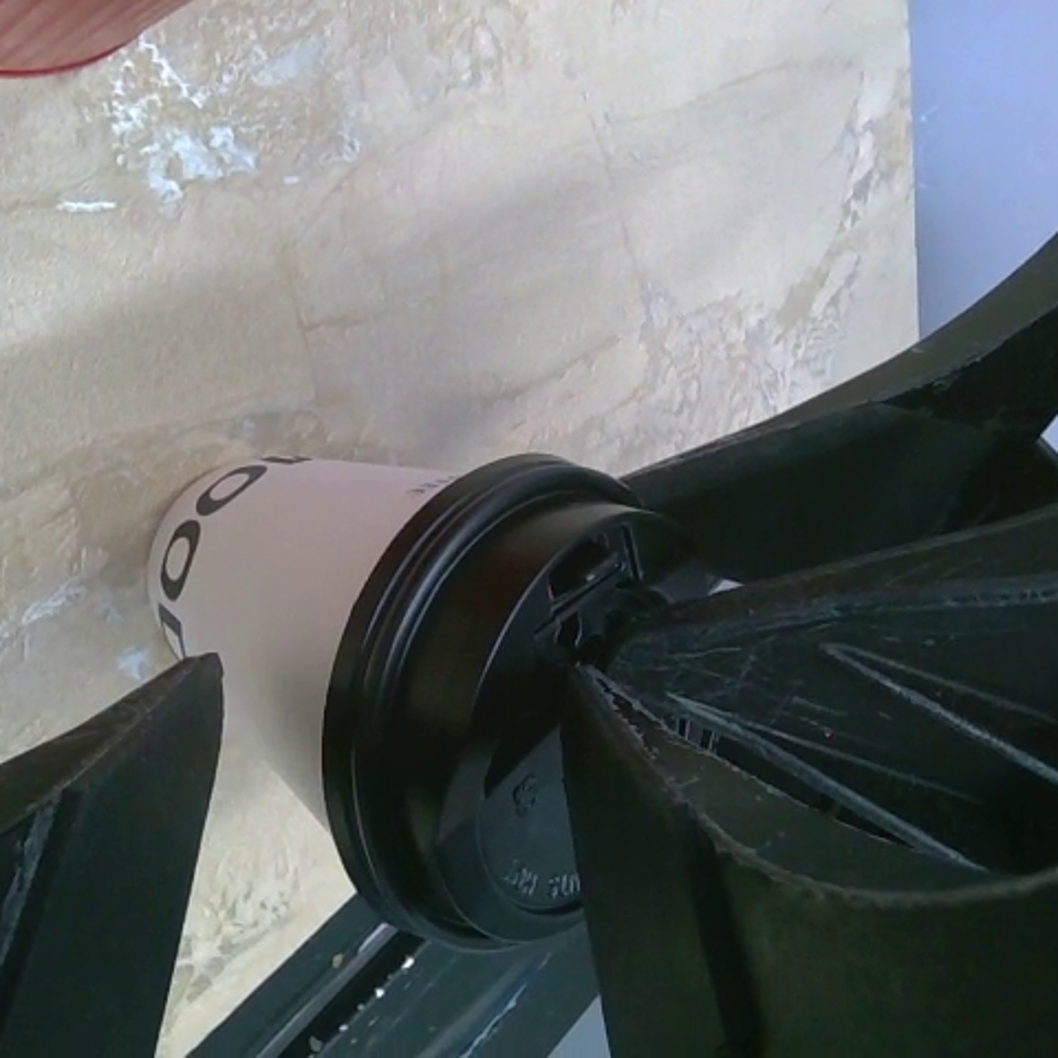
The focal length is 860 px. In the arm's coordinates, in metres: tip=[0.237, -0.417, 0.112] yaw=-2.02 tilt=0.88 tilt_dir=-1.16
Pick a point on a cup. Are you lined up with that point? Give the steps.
Cup: pixel (278, 585)
Spot straight below the gripper: (387, 678)
Error right in the picture ≈ -0.005 m
Error up in the picture ≈ 0.011 m
Picture right, in the arm's axes = (cos(yaw), sin(yaw)) = (cos(-2.02), sin(-2.02)) = (-0.434, -0.901)
Picture up, in the arm's axes = (-sin(yaw), cos(yaw)) = (0.901, -0.434)
Move = error right · picture right + error up · picture up = -0.005 · (-0.434, -0.901) + 0.011 · (0.901, -0.434) = (0.012, 0.000) m
New position = tip + move = (0.237, -0.417) + (0.012, 0.000) = (0.249, -0.417) m
Length of the move = √(0.012² + 0.000²) = 0.012 m
Lined up (within 0.02 m)? 0.012 < 0.02, so yes
